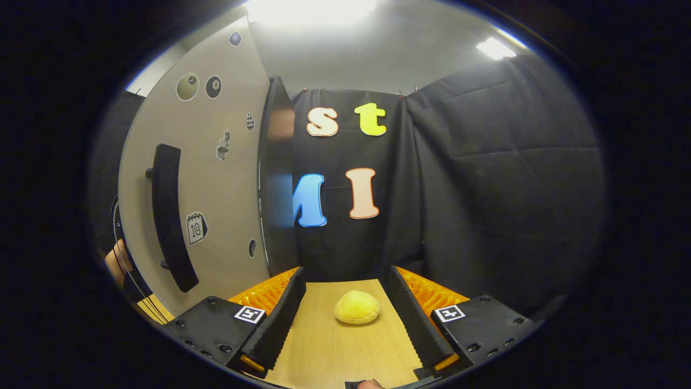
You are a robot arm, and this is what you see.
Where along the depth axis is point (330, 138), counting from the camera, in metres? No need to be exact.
Maybe 0.87 metres.
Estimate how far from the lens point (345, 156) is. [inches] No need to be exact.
Its depth is about 34 inches.
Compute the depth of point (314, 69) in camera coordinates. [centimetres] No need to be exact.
Roughly 97 centimetres.
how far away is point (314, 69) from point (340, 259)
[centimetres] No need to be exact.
Looks like 150 centimetres.
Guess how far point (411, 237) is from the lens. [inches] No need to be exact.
The camera is 33 inches from point (411, 237).
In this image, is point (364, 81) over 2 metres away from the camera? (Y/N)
N
